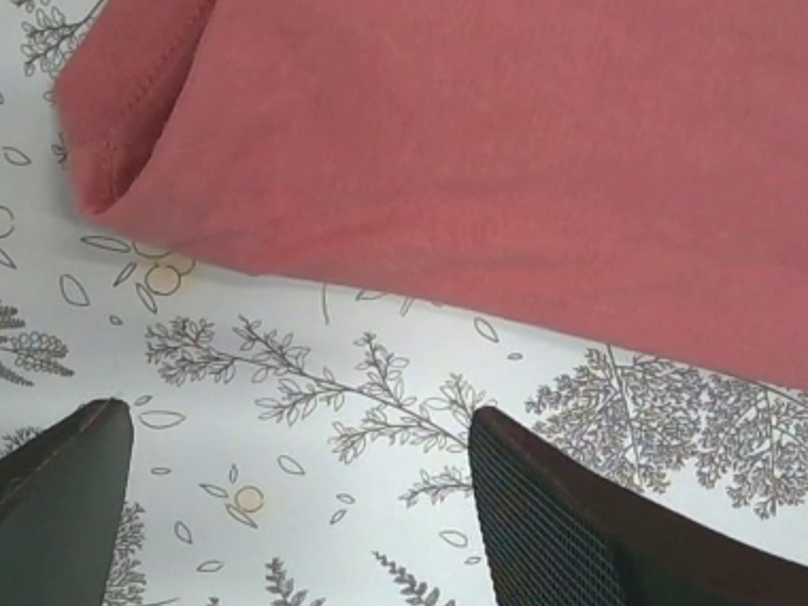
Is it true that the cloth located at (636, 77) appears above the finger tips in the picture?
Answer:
yes
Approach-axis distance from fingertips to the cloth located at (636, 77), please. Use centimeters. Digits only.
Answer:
9.1
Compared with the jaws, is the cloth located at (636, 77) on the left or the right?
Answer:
right
